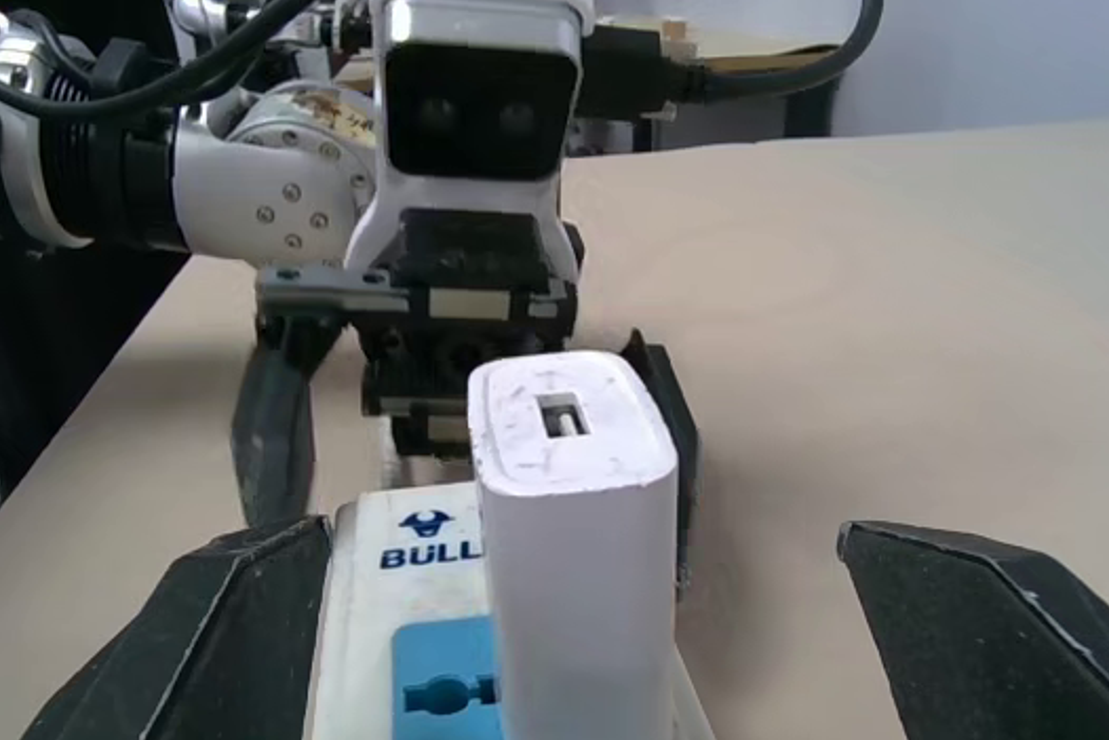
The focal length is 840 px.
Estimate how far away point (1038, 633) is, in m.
0.069
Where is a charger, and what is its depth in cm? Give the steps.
Position in the image: (576, 568)
Edges: (488, 577), (674, 556)
Span in the image = sqrt((674 - 488)^2 + (577 - 556)^2) = 187 px
Actual span ≈ 2.1 cm
Distance = focal length * actual span / span in the image = 840 * 2.1 / 187 = 9.4 cm
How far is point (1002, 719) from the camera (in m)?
0.073
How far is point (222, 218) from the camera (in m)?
0.275
